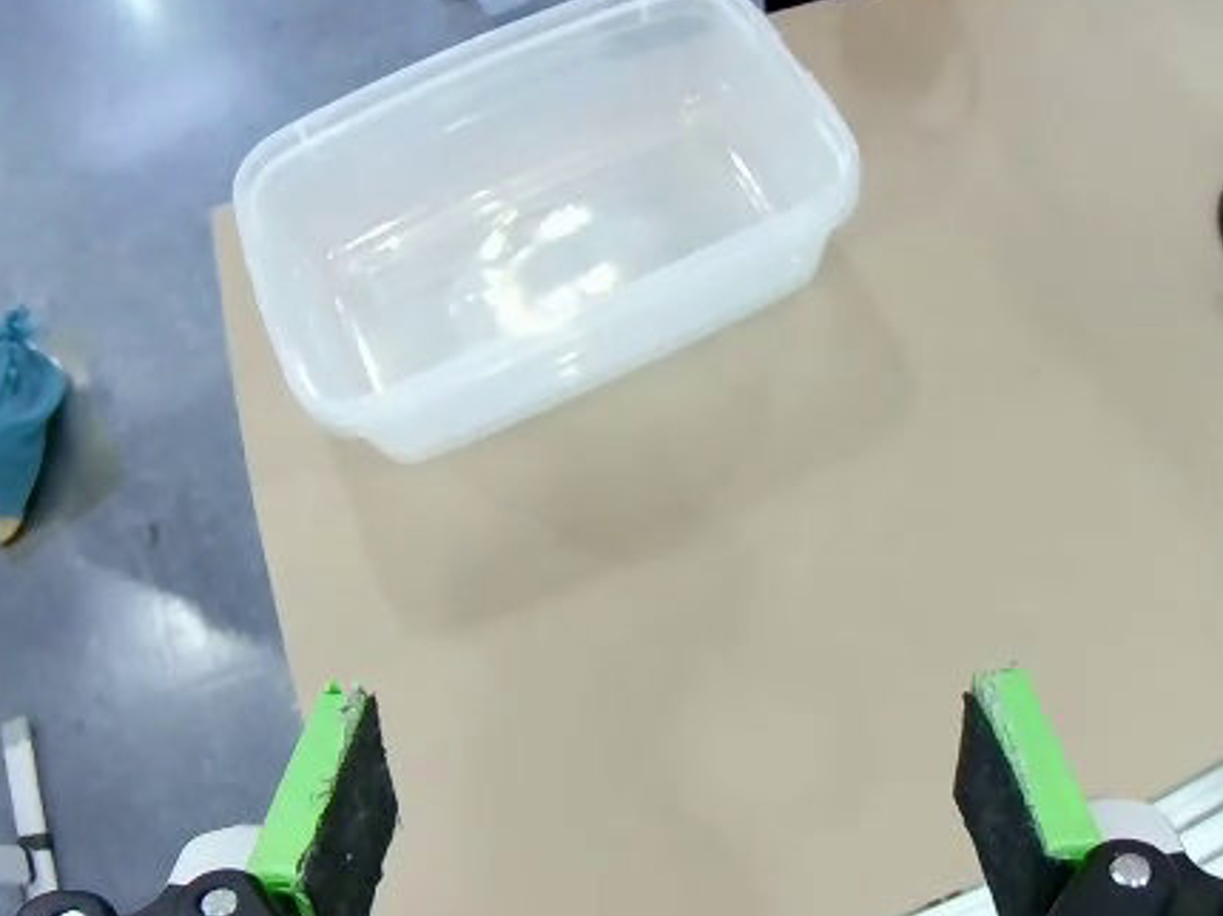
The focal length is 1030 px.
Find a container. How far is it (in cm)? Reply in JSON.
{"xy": [584, 189], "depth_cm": 67.0}
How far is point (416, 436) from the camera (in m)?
0.566
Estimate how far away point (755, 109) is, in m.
0.629
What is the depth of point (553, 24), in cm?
60.5
